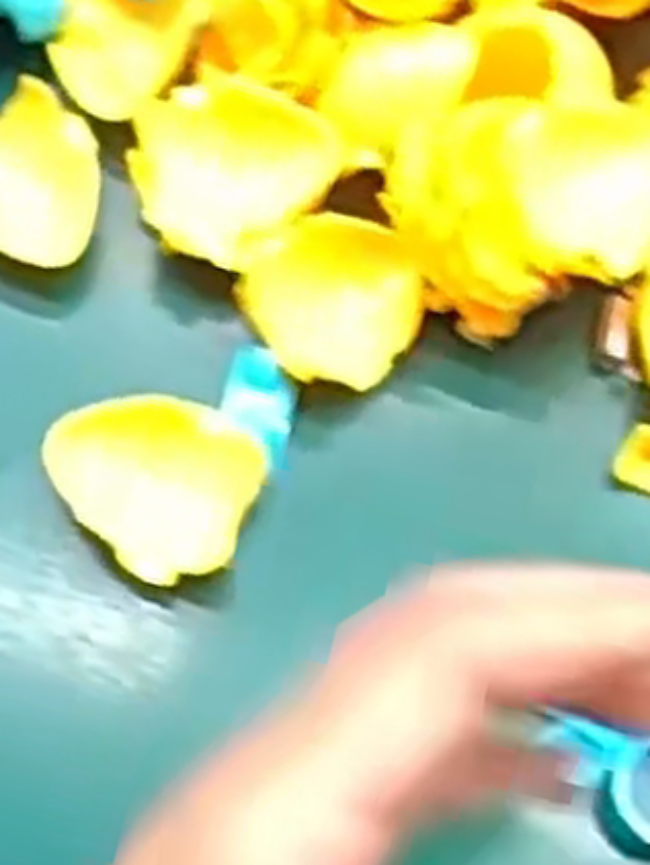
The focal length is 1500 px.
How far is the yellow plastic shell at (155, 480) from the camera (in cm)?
33.3
